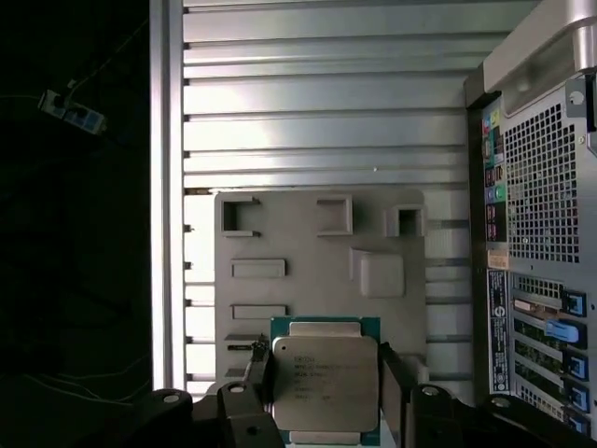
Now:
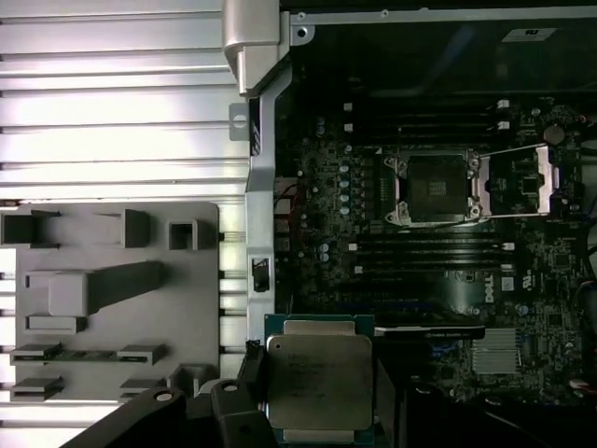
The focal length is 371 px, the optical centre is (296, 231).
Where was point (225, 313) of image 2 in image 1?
[432, 301]
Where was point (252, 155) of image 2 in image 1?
[590, 131]
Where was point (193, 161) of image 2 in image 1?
[391, 148]
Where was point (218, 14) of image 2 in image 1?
[417, 0]
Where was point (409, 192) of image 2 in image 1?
out of view
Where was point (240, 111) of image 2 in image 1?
[576, 88]
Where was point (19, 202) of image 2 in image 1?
[209, 190]
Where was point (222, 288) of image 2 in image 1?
[428, 276]
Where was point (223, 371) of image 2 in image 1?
[428, 360]
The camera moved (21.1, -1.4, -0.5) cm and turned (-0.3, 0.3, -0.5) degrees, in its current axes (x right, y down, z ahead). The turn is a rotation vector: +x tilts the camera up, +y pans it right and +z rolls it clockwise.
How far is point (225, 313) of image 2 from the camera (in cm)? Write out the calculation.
In image 1: (432, 301)
Lens distortion: small
Without the rotation = (432, 301) rotated by (0.3, -0.3, 0.5) degrees = (429, 300)
Parallax in x = 429 - 225 = 204 px
Pixels from centre = 429 - 296 = 133 px
Depth = (focal length * move right - pixels from centre * move ahead) / parallax = (371 * 21.1 - 133 * (-0.5)) / 204 = (7828.1 - (-66.5)) / 204 = 7894.6 / 204 = 38.7 cm
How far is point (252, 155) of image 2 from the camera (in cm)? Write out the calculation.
In image 1: (590, 131)
Lens distortion: small
Without the rotation = (590, 131) rotated by (0.3, -0.3, 0.5) degrees = (588, 132)
Parallax in x = 588 - 252 = 336 px
Pixels from centre = 588 - 296 = 292 px
Depth = (focal length * move right - pixels from centre * move ahead) / parallax = (371 * 21.1 - 292 * (-0.5)) / 336 = (7828.1 - (-146)) / 336 = 7974.1 / 336 = 23.7 cm
